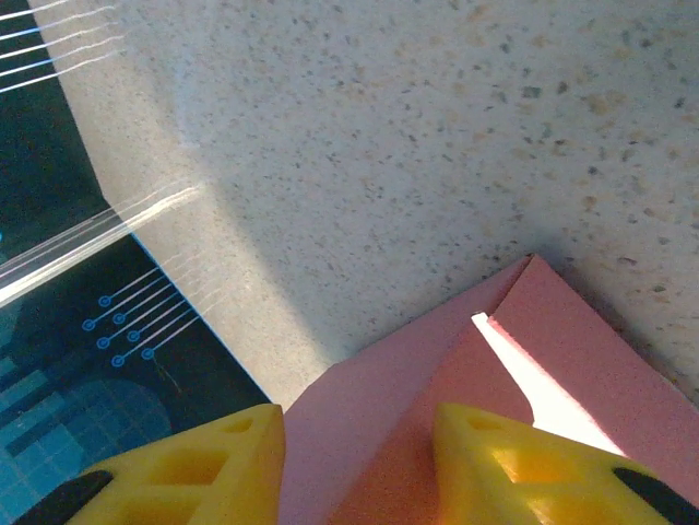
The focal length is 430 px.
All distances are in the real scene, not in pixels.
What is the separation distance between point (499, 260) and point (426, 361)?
1.92 inches

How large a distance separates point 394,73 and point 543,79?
48 millimetres

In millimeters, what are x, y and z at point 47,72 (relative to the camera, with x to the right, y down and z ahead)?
(-305, -195, 425)

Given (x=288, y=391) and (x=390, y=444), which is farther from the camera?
(x=288, y=391)

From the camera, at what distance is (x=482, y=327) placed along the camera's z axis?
0.117 metres

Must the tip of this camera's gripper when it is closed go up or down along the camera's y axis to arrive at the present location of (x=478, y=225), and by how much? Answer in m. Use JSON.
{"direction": "up", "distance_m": 0.049}

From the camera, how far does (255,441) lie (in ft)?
0.241

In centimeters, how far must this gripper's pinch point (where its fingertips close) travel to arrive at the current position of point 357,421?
3.3

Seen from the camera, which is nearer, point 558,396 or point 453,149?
point 558,396

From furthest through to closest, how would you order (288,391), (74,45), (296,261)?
(288,391) > (74,45) > (296,261)

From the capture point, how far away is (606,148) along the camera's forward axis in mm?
102

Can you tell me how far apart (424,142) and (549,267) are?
0.056 meters

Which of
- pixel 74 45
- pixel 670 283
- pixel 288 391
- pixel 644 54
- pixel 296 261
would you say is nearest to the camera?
pixel 644 54

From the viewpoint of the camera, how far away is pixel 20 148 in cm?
47.9

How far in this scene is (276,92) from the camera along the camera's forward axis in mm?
183

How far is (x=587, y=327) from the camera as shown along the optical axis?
4.82 inches

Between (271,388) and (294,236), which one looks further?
(271,388)

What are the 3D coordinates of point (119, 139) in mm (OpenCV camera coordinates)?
(-222, -122, 407)

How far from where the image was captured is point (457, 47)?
0.114 meters

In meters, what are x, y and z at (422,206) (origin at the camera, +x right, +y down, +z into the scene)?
(0.027, -0.023, 0.160)

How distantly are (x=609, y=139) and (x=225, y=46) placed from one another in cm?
16.3

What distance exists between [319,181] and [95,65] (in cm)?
25.6

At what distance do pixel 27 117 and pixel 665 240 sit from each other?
570 mm

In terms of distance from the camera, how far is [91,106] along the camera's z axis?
1.354 ft

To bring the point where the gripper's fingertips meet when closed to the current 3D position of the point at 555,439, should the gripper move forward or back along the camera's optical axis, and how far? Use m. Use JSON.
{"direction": "back", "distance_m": 0.021}

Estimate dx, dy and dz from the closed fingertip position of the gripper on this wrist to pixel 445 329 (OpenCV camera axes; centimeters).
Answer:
(2.8, -1.5, 4.2)

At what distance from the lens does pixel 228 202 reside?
0.975ft
